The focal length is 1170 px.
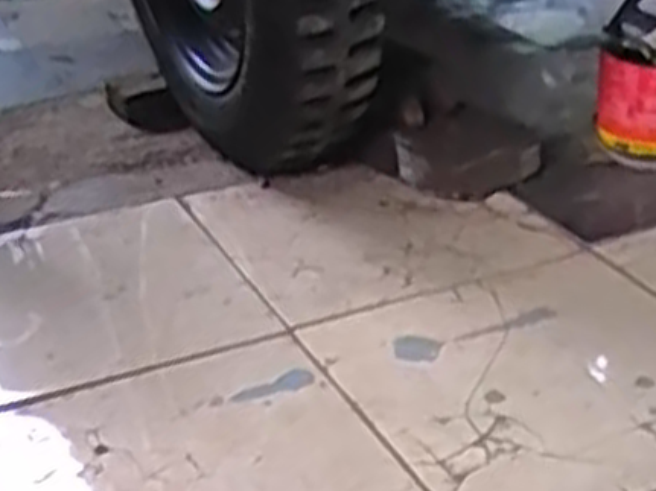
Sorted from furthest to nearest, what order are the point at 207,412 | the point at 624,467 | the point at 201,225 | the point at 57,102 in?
the point at 57,102, the point at 201,225, the point at 207,412, the point at 624,467

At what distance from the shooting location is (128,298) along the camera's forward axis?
4.556 ft

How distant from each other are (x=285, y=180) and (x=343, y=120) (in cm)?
17.2

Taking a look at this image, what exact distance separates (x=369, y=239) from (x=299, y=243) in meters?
0.09

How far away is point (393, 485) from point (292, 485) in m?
0.09

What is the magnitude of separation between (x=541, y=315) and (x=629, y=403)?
180 millimetres

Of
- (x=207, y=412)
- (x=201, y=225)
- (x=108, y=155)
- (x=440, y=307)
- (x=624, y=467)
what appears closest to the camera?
(x=624, y=467)

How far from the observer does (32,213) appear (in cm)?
159.9

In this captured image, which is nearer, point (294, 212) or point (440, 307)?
point (440, 307)

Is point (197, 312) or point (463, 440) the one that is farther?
point (197, 312)

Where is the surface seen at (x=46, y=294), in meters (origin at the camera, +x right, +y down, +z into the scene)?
(-0.352, 0.061, 1.449)

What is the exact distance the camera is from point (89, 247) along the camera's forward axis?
156.3 centimetres

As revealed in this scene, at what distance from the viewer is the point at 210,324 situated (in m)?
1.33

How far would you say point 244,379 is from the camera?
124.7 cm

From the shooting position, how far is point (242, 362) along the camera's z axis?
4.171 ft

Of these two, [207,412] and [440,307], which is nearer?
[207,412]

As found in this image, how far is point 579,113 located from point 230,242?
0.61 metres

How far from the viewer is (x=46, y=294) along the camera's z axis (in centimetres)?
144.9

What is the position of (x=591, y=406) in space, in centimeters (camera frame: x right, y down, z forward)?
(26.1, 16.0, 117.3)

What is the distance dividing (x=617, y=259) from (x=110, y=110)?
87.2cm

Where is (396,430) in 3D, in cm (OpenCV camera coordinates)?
(6.7, 18.4, 115.8)

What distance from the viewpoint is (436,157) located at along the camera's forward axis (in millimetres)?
1615

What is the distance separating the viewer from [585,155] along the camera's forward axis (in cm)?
163.9
